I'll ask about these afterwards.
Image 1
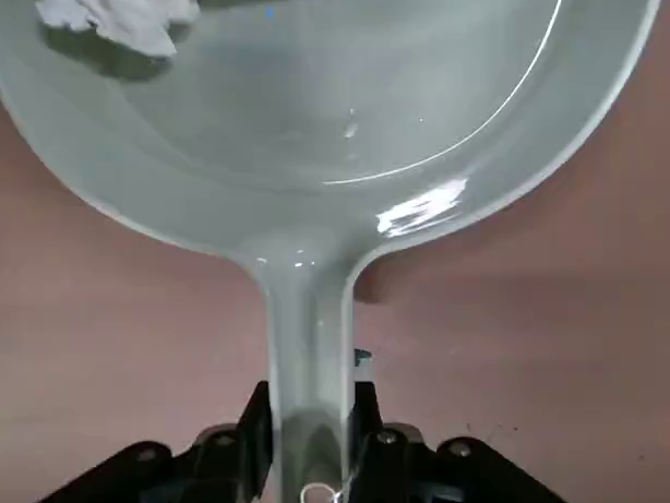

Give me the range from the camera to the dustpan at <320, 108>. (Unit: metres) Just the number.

0.193

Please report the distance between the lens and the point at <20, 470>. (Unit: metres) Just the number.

0.323

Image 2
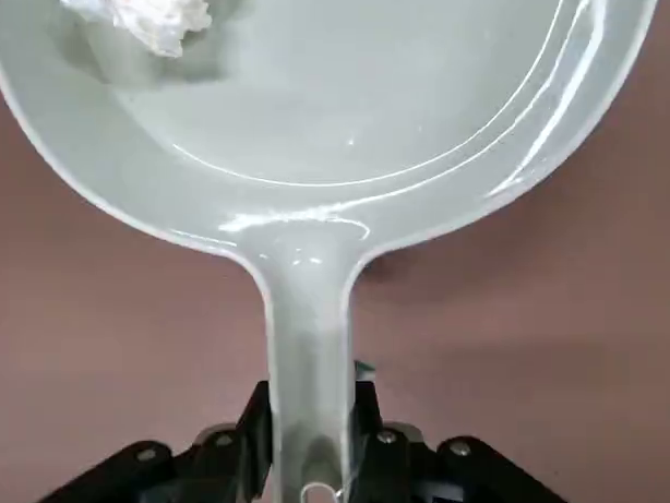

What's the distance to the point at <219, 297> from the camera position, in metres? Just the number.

0.262

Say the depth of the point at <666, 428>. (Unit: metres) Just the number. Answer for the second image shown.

0.273

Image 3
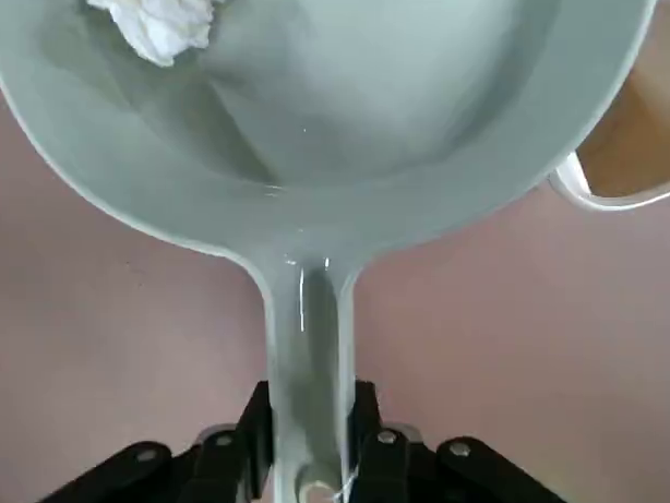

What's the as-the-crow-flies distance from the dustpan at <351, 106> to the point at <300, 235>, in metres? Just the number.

0.060

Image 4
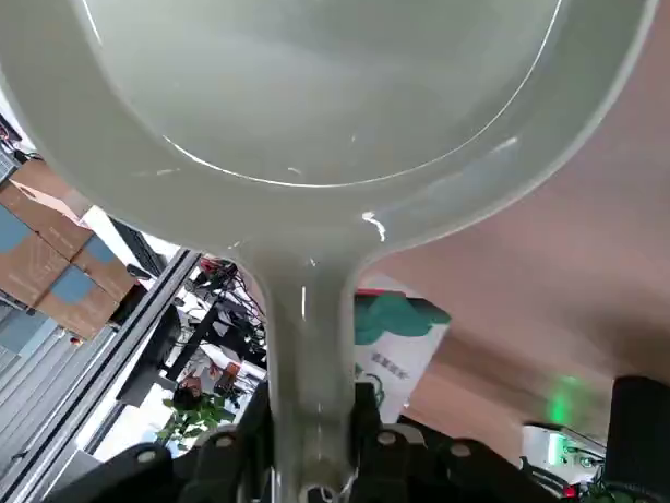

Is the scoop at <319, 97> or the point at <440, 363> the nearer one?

scoop at <319, 97>

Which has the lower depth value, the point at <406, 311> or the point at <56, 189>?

point at <406, 311>

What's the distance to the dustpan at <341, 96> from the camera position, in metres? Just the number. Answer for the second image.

0.176

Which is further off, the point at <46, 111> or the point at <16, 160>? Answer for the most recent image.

point at <16, 160>

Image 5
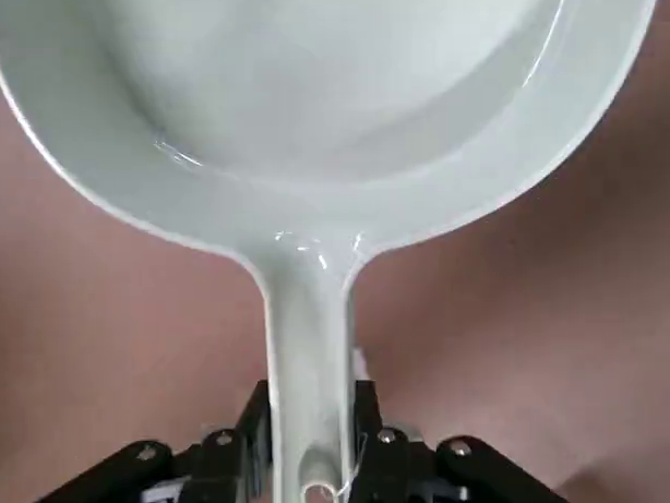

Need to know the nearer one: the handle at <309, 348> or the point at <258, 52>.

handle at <309, 348>

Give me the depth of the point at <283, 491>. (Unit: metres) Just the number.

0.132

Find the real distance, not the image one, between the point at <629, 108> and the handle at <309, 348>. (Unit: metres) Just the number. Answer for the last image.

0.413

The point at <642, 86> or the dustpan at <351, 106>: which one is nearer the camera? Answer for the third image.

dustpan at <351, 106>

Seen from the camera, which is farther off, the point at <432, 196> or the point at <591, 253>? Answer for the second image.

point at <591, 253>

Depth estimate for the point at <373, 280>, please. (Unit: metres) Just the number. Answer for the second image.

0.257

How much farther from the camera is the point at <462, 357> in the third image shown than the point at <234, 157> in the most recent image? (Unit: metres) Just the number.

0.290

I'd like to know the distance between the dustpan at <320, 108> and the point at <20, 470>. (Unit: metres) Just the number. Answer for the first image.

0.352

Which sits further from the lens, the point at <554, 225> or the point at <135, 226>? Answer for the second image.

point at <554, 225>

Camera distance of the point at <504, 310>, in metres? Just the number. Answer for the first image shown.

0.230

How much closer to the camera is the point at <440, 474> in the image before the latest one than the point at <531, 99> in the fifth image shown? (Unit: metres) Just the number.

0.055

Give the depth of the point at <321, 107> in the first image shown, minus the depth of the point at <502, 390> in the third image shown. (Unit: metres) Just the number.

-0.284

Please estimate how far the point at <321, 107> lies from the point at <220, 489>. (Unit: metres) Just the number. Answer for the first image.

0.158

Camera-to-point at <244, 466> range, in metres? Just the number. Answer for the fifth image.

0.108

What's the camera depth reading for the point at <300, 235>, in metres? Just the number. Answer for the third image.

0.153

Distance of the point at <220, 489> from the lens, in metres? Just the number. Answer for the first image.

0.082

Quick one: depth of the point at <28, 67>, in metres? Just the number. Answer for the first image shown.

0.155

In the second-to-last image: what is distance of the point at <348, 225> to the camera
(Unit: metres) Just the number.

0.156

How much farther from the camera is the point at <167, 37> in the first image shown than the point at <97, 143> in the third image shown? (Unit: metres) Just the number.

0.027

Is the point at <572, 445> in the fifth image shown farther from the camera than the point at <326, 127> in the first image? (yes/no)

yes

